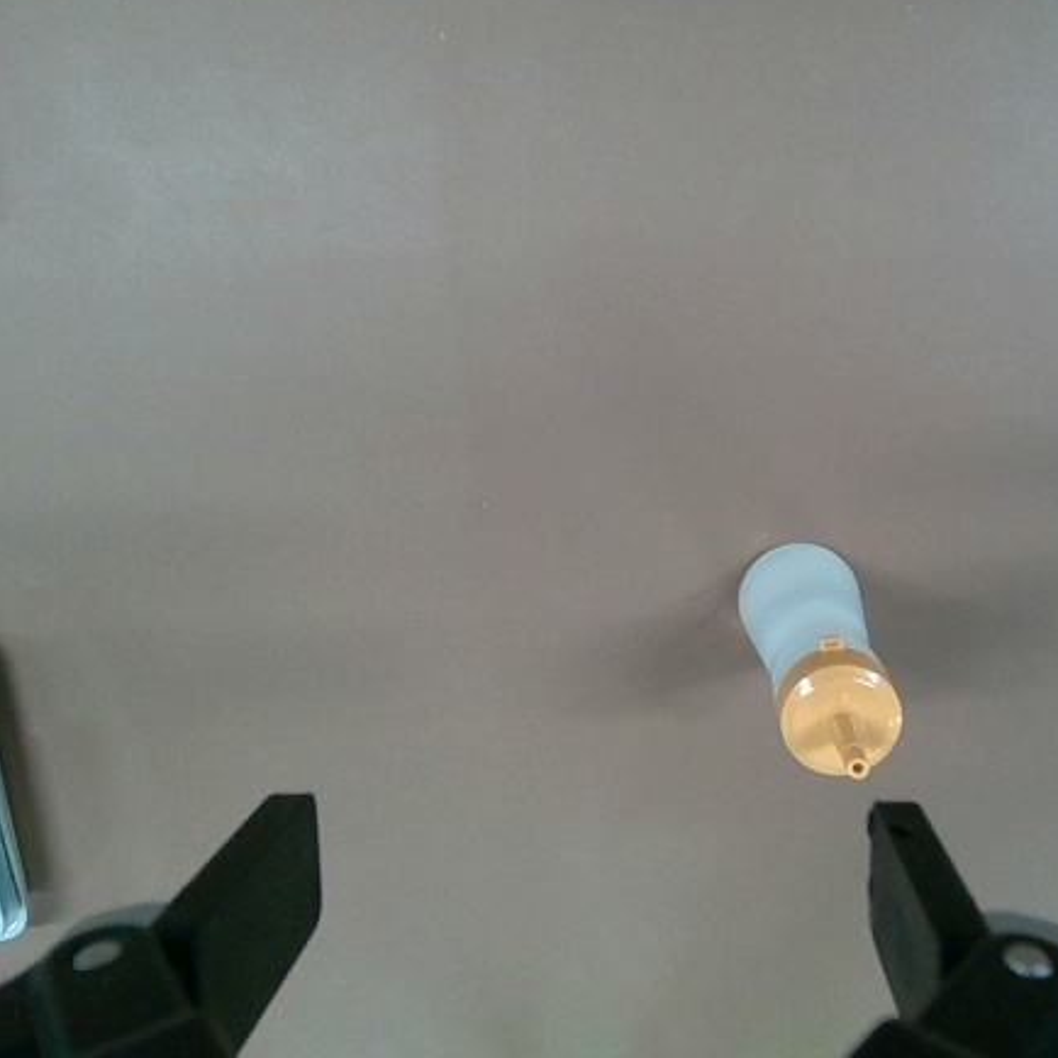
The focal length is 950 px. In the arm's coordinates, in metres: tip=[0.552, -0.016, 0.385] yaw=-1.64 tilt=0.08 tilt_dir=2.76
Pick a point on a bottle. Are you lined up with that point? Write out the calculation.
Bottle: at (800, 608)
Where the gripper would land: (654, 453)
Error right in the picture ≈ 0.075 m
Error up in the picture ≈ -0.067 m
Picture right, in the arm's axes = (cos(yaw), sin(yaw)) = (cos(-1.64), sin(-1.64)) = (-0.069, -0.998)
Picture up, in the arm's axes = (-sin(yaw), cos(yaw)) = (0.998, -0.069)
Move = error right × picture right + error up × picture up = 0.075 × (-0.069, -0.998) + (-0.067) × (0.998, -0.069) = (-0.072, -0.070) m
Goal = tip + move = (0.552, -0.016) + (-0.072, -0.070) = (0.480, -0.086) m
Length of the move = √((-0.072)² + (-0.070)²) = 0.100 m
Lined up (within 0.02 m)? 0.100 ≥ 0.02, so no
